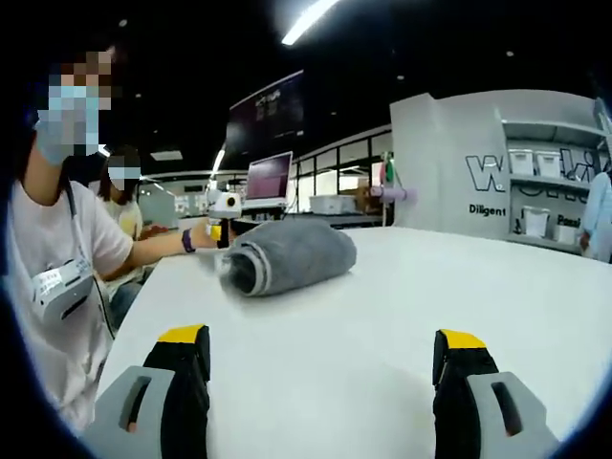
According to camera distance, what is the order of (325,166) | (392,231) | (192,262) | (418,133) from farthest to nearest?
(325,166)
(418,133)
(392,231)
(192,262)

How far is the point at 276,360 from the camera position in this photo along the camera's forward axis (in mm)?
136

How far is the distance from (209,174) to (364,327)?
726.7 cm

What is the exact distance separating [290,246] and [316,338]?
0.414 feet

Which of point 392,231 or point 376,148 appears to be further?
point 376,148

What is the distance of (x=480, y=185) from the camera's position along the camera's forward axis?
73.73 inches

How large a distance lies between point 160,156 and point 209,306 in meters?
6.25

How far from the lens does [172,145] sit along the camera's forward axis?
359.6 cm

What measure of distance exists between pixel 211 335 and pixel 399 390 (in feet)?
0.55

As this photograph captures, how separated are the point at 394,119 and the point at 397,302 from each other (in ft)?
10.47

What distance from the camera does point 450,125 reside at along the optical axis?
6.545 ft

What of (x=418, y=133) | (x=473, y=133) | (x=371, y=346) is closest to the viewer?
(x=371, y=346)

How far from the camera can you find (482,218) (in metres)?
1.92

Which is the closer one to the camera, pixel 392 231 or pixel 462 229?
pixel 392 231

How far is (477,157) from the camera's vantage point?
5.994 feet

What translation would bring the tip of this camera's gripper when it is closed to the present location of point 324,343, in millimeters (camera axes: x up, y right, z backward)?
(-35, -6, -32)

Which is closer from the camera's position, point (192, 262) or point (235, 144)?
point (192, 262)

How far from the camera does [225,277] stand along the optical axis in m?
0.32

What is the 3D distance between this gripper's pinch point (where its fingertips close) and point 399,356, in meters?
0.07

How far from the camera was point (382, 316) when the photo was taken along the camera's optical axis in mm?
201

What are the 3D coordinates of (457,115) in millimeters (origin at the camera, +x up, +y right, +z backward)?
(1692, 1888, -1880)

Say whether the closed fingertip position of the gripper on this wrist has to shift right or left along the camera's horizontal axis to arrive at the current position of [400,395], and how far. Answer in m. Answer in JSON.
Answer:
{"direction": "right", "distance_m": 0.041}

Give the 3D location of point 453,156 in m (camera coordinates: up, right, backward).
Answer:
(1.095, 1.777, -2.074)

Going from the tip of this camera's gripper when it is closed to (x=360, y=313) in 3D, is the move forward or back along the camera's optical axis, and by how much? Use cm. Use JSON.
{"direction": "forward", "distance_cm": 8.4}

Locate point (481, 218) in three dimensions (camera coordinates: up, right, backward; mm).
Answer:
(261, 2037, -1928)

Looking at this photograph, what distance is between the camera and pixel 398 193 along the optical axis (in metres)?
2.37

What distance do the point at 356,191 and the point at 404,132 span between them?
121.1 centimetres
